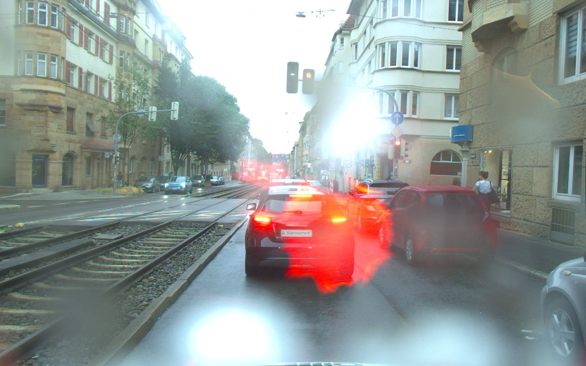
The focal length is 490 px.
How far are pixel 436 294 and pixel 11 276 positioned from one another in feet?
23.5

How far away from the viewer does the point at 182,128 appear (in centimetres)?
5414

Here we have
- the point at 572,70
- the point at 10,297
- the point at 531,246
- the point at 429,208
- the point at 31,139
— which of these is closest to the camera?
the point at 10,297

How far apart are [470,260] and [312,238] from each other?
3629mm

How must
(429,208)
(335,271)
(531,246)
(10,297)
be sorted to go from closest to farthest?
(10,297), (335,271), (429,208), (531,246)

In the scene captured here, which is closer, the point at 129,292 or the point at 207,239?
the point at 129,292

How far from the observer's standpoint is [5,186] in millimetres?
34235

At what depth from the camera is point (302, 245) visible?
24.6 ft

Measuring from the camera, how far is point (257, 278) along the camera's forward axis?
7.58 meters

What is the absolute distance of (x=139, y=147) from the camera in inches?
2167

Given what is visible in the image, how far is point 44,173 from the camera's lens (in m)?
42.6

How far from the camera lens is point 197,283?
7.33 m

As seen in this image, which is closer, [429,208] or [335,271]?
[335,271]

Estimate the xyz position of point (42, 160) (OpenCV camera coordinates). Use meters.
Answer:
(-18.08, -1.35, 34.96)

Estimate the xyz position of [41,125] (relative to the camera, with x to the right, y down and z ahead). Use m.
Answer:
(-17.51, -3.55, 33.71)

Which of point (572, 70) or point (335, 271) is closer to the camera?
point (335, 271)

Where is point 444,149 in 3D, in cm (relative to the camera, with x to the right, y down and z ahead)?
(1037, -206, 3478)

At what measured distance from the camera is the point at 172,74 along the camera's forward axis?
5747 centimetres

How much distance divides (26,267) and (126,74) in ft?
114

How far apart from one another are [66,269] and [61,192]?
30421mm

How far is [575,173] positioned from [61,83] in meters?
32.8

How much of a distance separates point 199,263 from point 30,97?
3031 centimetres

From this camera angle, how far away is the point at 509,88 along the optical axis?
1681cm
